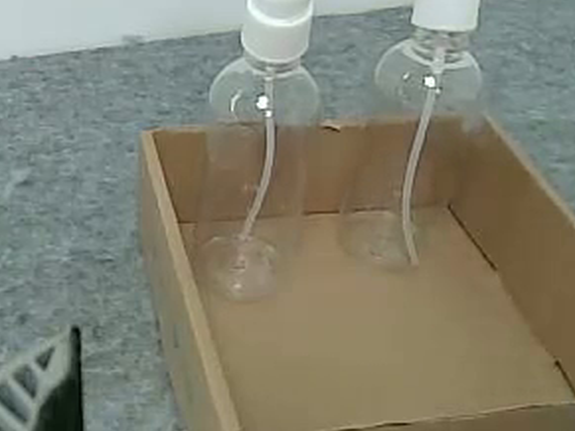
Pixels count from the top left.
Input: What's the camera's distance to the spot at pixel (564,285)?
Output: Approximately 15.1 inches.
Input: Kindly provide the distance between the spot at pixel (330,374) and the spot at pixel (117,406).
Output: Approximately 3.5 inches.
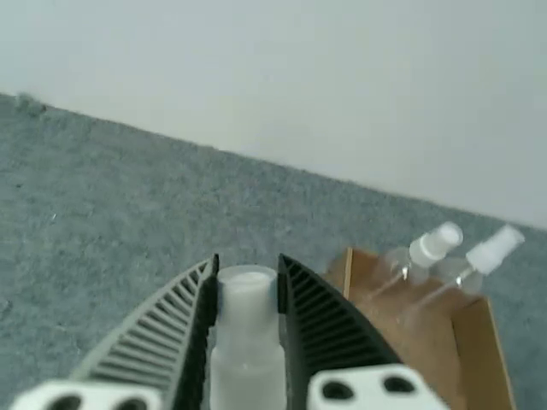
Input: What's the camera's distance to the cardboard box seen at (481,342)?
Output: Approximately 16.5 inches.
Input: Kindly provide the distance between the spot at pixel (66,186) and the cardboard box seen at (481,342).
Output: Approximately 18.9 inches.
